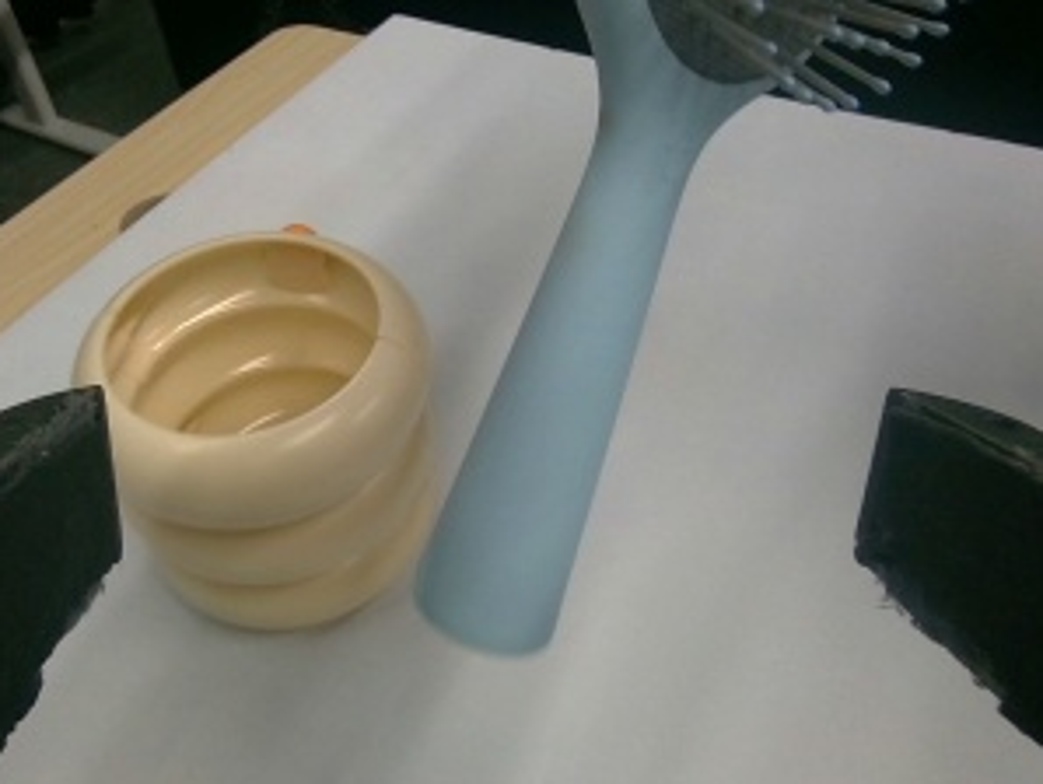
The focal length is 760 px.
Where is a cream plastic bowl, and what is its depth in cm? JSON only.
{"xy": [257, 348], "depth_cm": 27.2}
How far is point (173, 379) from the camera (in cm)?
26.3
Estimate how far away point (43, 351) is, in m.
0.349
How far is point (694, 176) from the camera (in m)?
0.418
